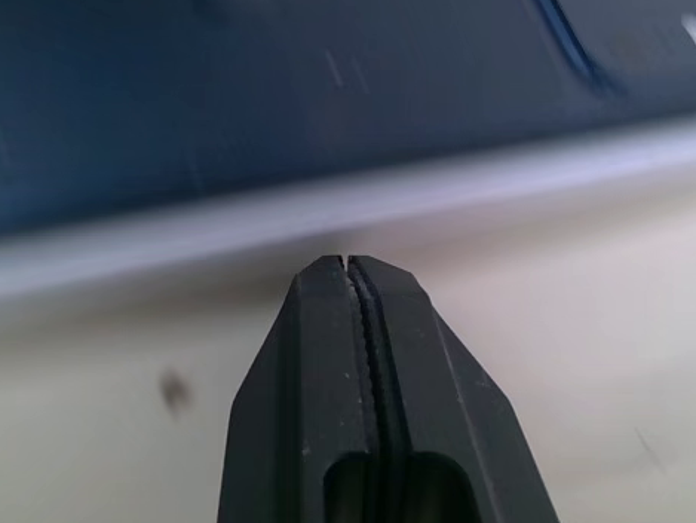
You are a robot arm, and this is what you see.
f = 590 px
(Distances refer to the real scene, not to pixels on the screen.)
- dist point (649,55) to point (569,0): 18 mm
- point (340,223) depth from viewpoint: 95 mm
- depth gap point (649,55) vs point (122,225): 29 mm
- distance camera to point (569,0): 112 mm
- point (122,225)–point (580,177) distance: 83 mm
- estimated depth of point (567,69): 108 mm
- camera-to-point (460,186) distance: 103 mm
